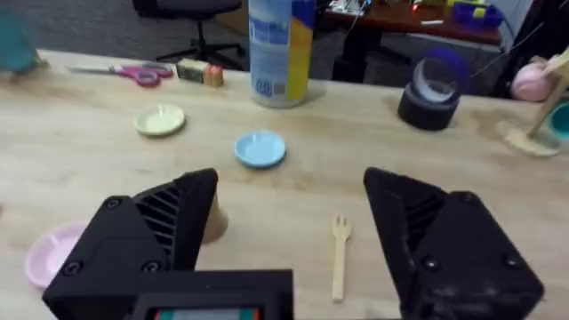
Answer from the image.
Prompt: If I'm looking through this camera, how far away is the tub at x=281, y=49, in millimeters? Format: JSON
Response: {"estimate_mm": 511}

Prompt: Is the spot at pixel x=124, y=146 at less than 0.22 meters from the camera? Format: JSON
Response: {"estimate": false}

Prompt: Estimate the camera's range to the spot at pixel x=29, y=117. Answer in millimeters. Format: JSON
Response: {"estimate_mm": 537}

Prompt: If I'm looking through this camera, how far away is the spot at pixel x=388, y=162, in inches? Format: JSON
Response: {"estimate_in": 20.0}

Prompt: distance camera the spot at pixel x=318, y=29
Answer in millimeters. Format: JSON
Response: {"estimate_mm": 3055}

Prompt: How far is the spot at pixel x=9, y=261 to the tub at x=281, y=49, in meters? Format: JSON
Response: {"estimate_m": 0.438}

